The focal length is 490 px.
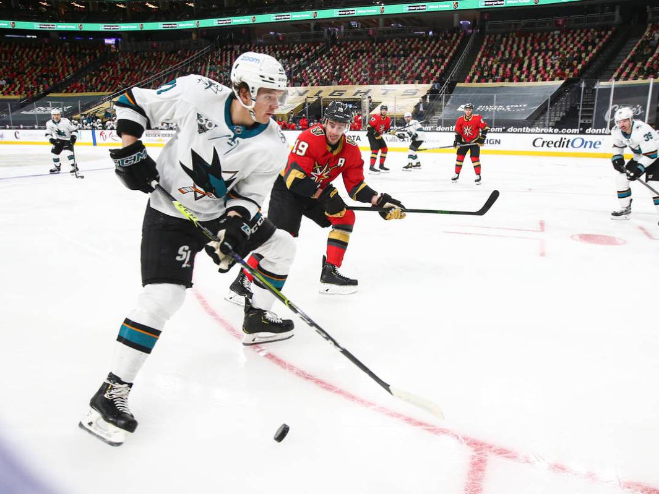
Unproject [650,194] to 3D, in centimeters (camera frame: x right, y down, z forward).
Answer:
(473, -78, 719)

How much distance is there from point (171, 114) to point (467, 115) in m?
7.87

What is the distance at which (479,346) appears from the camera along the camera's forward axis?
247 cm

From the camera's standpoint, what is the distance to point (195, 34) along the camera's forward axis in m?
29.5

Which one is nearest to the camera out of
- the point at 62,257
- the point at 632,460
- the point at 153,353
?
the point at 632,460

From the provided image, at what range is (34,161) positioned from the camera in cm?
1226

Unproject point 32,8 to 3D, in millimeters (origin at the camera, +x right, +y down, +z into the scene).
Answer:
(-17959, -14450, 30166)

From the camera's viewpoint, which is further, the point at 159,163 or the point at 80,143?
the point at 80,143

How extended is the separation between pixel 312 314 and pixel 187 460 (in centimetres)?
133

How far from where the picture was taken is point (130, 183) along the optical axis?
185 centimetres

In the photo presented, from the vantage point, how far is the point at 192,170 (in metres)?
1.93

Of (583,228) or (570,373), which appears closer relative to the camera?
(570,373)

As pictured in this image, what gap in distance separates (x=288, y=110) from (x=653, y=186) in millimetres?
16167

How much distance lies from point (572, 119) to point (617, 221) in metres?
9.17

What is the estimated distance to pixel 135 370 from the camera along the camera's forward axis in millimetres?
1808

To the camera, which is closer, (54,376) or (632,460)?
(632,460)

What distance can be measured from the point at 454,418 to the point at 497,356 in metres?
0.62

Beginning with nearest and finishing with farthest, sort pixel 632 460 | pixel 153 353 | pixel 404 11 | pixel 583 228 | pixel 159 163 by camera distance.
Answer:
1. pixel 632 460
2. pixel 159 163
3. pixel 153 353
4. pixel 583 228
5. pixel 404 11

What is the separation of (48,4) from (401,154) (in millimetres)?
28278

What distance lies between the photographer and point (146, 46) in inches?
1170

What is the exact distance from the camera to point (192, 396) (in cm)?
202

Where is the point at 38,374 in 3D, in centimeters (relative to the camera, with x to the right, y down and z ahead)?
(-128, 56, 219)

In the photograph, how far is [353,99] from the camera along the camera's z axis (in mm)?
19783
